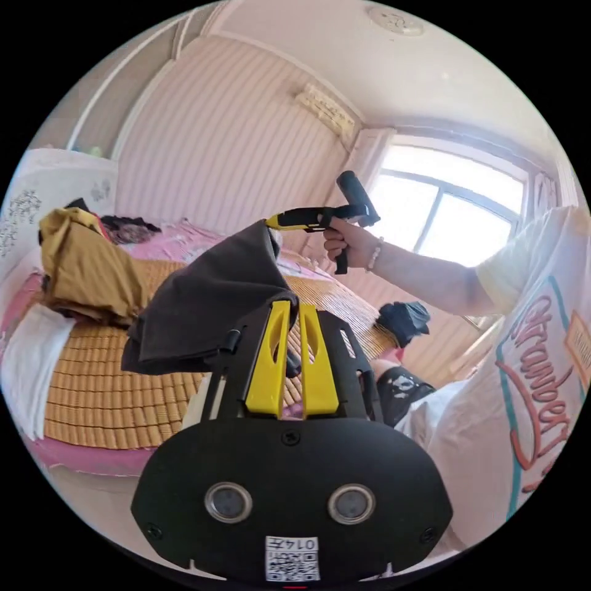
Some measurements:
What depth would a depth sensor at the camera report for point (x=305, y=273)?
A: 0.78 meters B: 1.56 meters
B: 1.56 meters
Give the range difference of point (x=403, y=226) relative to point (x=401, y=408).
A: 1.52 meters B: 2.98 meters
A: 1.52 meters
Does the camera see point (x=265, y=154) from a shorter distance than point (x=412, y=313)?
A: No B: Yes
A: No
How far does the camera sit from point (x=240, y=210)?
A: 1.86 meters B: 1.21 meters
A: 1.86 meters
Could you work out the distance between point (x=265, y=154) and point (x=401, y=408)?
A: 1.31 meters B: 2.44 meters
B: 2.44 meters
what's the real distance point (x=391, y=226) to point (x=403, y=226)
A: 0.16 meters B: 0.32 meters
A: 0.16 meters
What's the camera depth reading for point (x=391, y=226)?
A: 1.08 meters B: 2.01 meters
B: 2.01 meters
